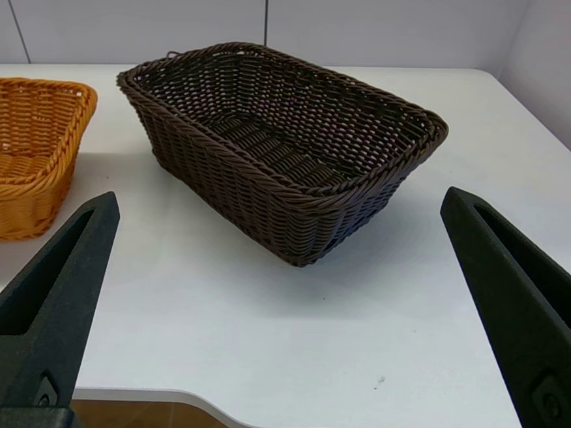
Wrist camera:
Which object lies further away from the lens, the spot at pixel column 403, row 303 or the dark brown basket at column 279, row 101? dark brown basket at column 279, row 101
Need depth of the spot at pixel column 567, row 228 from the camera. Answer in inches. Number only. 15.9
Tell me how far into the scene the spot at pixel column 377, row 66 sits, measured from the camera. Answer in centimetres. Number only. 71.1
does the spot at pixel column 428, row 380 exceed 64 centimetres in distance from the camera No.
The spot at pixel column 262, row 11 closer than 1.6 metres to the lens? Yes.
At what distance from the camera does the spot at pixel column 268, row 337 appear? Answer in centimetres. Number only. 28.6
